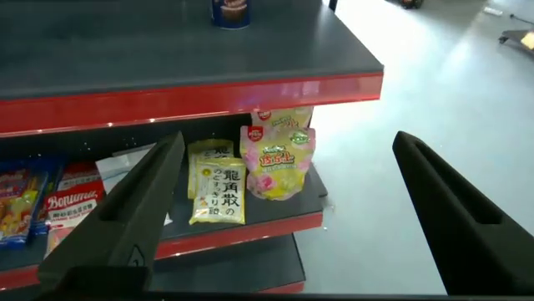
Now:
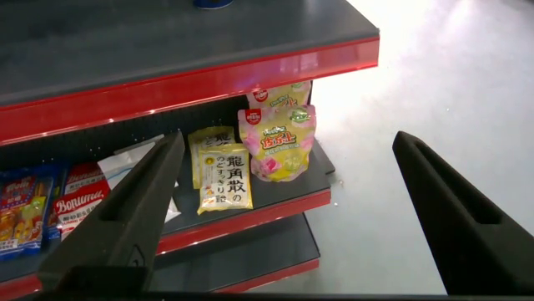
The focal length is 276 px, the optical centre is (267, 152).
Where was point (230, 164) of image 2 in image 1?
[227, 177]
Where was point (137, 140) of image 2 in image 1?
[136, 144]
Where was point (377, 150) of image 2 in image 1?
[370, 178]
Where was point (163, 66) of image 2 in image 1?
[177, 78]
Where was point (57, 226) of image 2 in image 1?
[46, 222]
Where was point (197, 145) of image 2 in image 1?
[195, 156]
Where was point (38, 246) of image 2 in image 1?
[23, 240]
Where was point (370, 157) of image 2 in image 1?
[363, 185]
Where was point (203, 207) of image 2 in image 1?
[195, 218]
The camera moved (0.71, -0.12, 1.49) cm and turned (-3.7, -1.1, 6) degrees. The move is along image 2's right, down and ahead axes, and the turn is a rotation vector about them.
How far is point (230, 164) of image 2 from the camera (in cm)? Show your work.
Match in image 1: (227, 177)
Lens distortion: small
Without the rotation = (227, 177) rotated by (3.7, 1.1, -6) degrees = (234, 163)
Disparity in x = 234 - 230 = 4 px, too small to triangulate
Depth ≈ 72.7 cm
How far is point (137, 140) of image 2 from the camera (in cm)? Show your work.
Match in image 1: (136, 144)
Lens distortion: small
Without the rotation = (136, 144) rotated by (3.7, 1.1, -6) degrees = (141, 140)
Disparity in x = 141 - 137 = 4 px, too small to triangulate
Depth ≈ 78.2 cm
